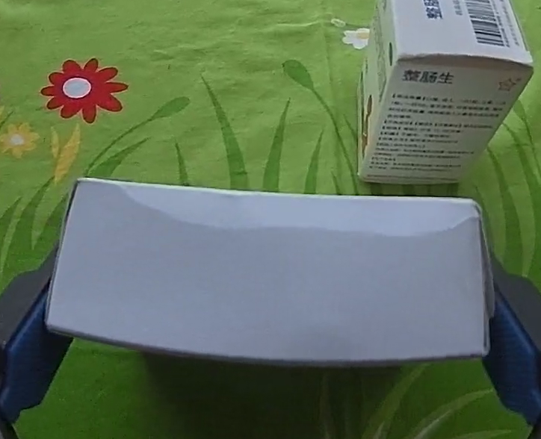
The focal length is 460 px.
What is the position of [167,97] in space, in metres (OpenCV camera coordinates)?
(-0.042, -0.049, 0.179)

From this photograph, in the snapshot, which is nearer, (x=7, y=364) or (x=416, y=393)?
(x=7, y=364)

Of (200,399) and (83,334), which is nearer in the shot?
(83,334)

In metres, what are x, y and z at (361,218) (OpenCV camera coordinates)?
(0.018, 0.000, 0.090)

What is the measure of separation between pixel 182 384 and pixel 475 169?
129 mm

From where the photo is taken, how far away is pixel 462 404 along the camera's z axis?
0.136 metres

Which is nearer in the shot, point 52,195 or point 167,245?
point 167,245

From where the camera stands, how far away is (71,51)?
18.8 cm

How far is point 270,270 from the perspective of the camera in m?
0.087

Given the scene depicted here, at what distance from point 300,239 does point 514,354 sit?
49 millimetres

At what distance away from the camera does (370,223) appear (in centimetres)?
9.0

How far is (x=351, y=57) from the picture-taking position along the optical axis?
18.4cm

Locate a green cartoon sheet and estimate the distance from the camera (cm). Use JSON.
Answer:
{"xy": [193, 23], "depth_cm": 19.3}

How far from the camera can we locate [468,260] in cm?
8.7

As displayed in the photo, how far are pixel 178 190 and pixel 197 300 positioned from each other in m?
0.023

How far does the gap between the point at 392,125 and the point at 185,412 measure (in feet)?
0.360

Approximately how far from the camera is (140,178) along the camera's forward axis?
0.166 metres

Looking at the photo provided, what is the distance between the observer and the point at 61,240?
8.9cm
